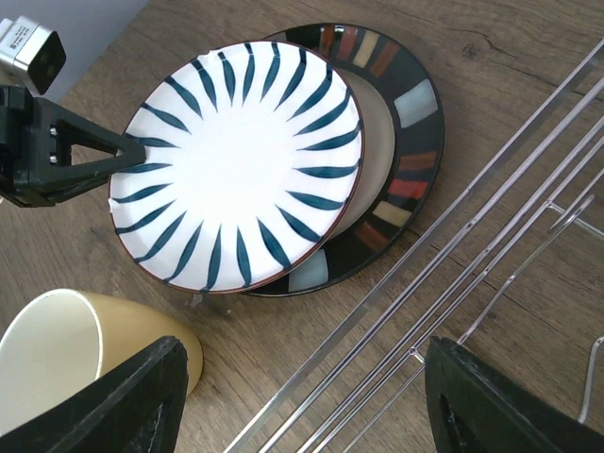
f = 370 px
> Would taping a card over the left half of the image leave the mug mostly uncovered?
no
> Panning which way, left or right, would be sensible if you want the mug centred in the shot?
left
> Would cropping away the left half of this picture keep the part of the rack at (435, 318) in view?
yes
